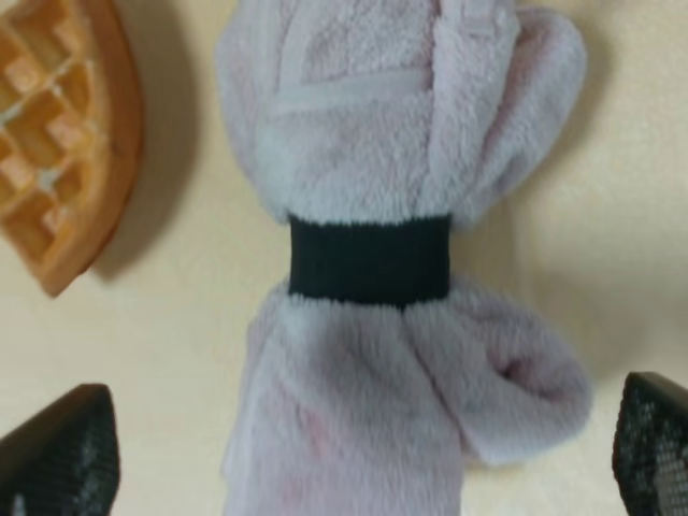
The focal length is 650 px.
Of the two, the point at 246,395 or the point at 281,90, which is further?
the point at 246,395

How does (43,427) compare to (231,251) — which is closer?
(43,427)

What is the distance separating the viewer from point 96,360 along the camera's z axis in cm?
25.1

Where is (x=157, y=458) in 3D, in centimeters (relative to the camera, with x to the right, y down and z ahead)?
(-7.4, 7.8, 25.8)

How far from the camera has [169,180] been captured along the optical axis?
0.237m

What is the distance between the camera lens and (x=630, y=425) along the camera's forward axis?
10.9 centimetres

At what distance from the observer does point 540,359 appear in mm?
192

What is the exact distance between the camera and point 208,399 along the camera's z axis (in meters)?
0.253

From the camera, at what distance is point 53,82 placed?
8.25 inches

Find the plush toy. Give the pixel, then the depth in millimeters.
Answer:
(375, 259), 173 millimeters

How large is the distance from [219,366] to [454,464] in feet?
0.342

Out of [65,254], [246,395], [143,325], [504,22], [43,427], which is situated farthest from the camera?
[143,325]

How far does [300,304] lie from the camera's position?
179 mm

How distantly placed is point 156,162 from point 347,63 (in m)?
0.110

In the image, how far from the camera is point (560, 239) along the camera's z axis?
0.238 m

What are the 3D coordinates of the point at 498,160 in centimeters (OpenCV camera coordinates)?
(4.3, -2.8, 18.5)

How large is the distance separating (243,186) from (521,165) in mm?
98

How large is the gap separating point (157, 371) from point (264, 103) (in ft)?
0.426
